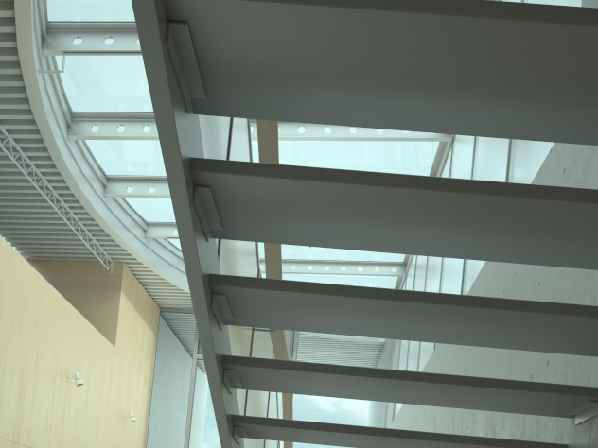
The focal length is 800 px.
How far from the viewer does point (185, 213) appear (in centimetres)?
244

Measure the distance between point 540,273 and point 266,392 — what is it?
204 centimetres

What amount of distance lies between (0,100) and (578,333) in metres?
7.57

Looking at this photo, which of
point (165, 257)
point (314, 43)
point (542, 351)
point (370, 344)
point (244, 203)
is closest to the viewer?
point (314, 43)

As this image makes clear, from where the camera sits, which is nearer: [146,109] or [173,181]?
[173,181]

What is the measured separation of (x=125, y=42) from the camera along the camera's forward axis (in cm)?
874

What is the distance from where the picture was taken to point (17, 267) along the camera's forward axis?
936 cm

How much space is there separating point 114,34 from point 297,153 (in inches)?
121

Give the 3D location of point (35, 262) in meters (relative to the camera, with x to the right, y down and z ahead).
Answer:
(-4.35, 0.61, 13.91)

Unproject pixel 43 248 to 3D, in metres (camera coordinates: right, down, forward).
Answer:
(-4.04, 0.38, 13.42)

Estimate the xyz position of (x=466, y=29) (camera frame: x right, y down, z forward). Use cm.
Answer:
(37, -39, 201)

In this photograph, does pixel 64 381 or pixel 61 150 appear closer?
pixel 61 150

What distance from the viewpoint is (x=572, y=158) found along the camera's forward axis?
4325 millimetres

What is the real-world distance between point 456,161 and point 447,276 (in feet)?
4.28

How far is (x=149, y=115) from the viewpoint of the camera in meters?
10.3

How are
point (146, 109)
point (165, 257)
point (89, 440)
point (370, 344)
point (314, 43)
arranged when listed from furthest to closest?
point (370, 344), point (165, 257), point (89, 440), point (146, 109), point (314, 43)

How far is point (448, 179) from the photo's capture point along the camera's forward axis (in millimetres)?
2371

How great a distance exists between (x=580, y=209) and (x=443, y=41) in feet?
2.15

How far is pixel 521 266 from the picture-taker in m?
5.10

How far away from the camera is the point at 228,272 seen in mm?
3415

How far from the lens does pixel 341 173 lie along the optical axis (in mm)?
2387

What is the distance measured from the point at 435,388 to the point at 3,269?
683 centimetres
